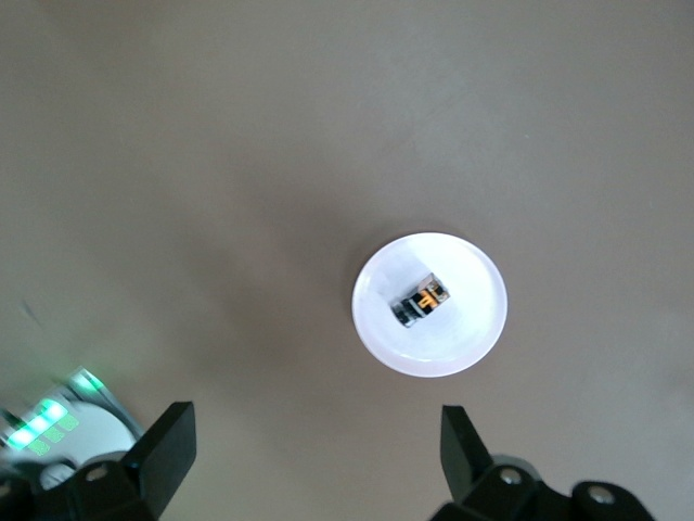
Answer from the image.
Which sits further from the lens, the spot at (143, 377) or the spot at (410, 152)?
spot at (143, 377)
Give an estimate of the distance between the switch located at (423, 302) and the spot at (509, 78). Use millimeters.
267
Looking at this photo, what's the depth of the switch located at (423, 302), in millimeters?
492
200 millimetres: is the spot at (509, 78) farther than that from the camera? (Y/N)
Y.
